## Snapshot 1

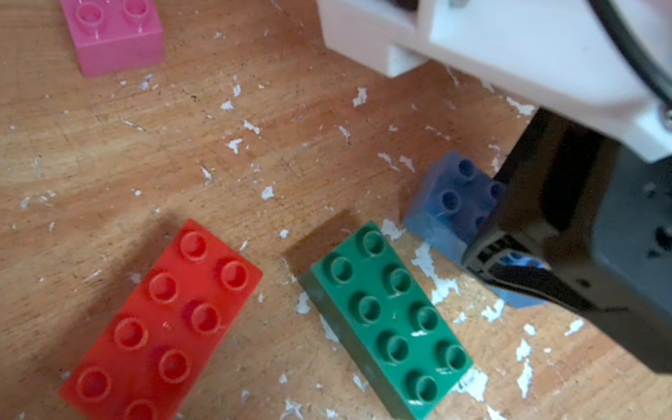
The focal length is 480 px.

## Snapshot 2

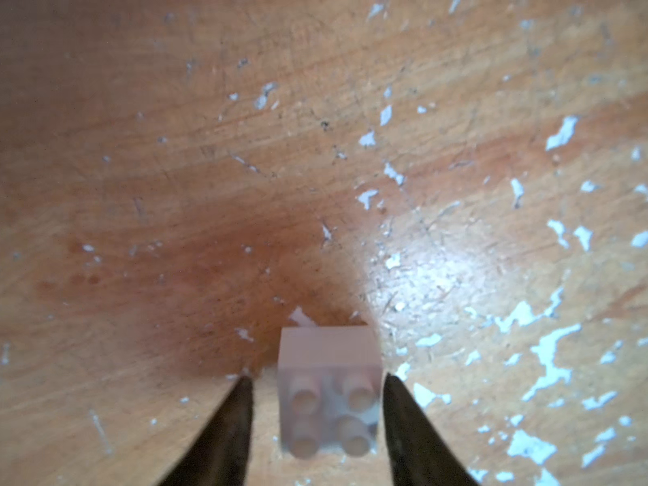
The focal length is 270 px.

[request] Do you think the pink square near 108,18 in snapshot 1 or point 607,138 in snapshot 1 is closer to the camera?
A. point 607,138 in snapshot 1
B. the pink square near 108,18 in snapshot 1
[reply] A.
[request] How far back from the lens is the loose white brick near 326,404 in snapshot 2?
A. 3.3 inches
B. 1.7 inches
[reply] A.
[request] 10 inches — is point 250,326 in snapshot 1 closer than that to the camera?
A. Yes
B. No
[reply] A.
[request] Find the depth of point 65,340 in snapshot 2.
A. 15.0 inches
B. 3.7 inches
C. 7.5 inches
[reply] B.
